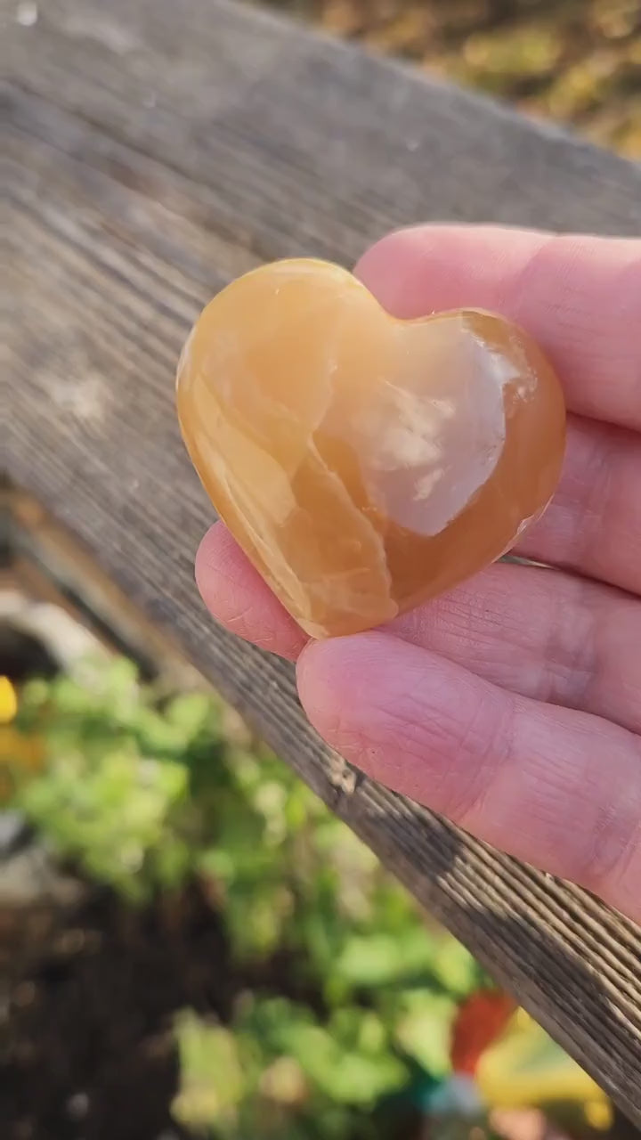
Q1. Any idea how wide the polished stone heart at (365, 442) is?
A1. Approx. 46 millimeters

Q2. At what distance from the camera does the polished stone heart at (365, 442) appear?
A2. Approx. 182 millimeters

